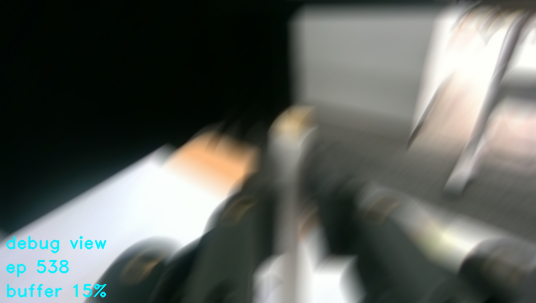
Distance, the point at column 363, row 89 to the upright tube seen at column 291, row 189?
1.58 m.

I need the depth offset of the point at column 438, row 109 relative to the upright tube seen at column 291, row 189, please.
1.65 m.

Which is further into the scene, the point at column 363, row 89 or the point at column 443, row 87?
The point at column 443, row 87.

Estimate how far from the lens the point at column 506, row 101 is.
1.21 m.

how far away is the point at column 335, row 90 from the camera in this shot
1.65 m.

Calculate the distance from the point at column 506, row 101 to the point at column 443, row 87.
0.82 m.

